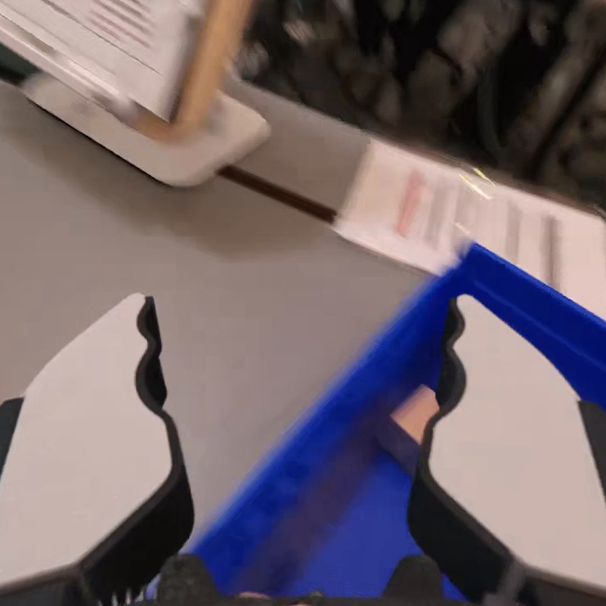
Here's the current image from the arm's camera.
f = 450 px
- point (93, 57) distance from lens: 0.35 meters
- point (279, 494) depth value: 0.23 meters
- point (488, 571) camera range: 0.06 meters
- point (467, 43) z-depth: 2.60 meters
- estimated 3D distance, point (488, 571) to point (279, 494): 0.19 meters
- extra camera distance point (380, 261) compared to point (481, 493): 0.37 meters
